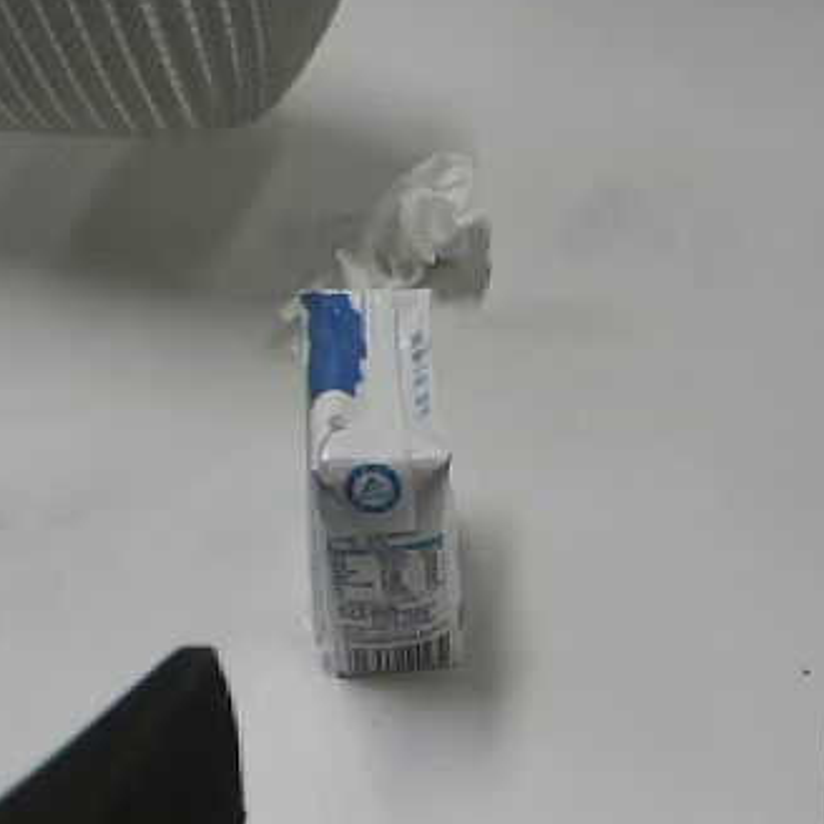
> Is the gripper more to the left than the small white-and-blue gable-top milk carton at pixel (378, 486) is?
no
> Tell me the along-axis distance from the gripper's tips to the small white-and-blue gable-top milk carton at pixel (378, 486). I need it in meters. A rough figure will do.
0.16 m in the pointing direction.
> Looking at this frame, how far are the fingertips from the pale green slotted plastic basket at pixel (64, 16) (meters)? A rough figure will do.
Something like 0.34 m.
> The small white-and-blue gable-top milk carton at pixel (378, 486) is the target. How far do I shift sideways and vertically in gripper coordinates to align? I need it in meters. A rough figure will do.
Move 0.04 m to the left and 0.05 m down.
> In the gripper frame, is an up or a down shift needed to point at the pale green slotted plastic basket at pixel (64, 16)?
To aim directly at the pale green slotted plastic basket at pixel (64, 16), the end effector must shift, in its own frame, up.
